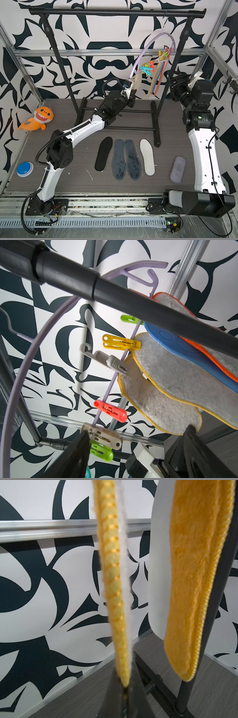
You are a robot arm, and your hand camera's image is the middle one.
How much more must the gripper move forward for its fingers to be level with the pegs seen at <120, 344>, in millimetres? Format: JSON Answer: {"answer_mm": 116}
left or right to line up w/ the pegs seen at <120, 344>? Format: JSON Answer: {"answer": "left"}
